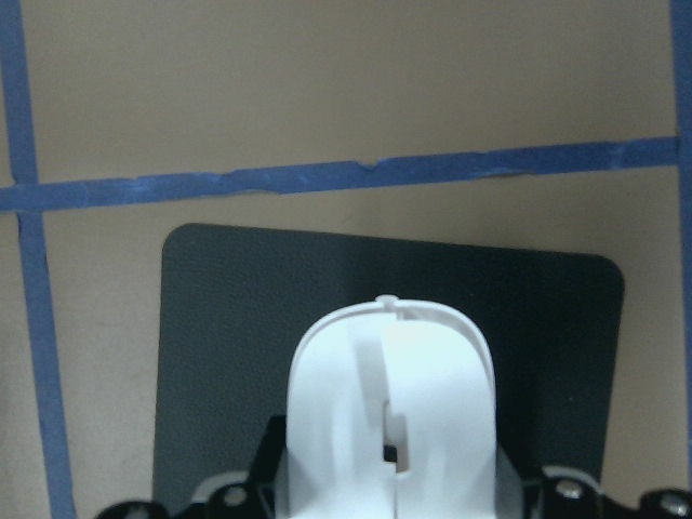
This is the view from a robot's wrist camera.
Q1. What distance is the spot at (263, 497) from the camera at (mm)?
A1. 112 mm

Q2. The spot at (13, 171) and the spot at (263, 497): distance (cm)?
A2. 15.1 cm

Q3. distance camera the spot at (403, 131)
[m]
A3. 0.176 m

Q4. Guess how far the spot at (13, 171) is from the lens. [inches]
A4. 7.2 in

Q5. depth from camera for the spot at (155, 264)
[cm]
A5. 18.3 cm

